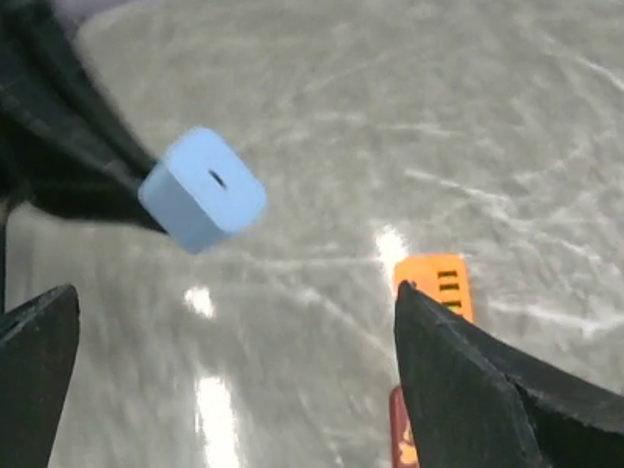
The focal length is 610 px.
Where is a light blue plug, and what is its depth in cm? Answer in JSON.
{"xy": [203, 196], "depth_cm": 23.9}
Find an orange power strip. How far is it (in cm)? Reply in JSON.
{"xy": [437, 275], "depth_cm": 41.6}
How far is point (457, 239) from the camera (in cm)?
45.7
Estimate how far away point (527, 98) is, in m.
0.50
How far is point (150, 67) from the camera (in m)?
0.63
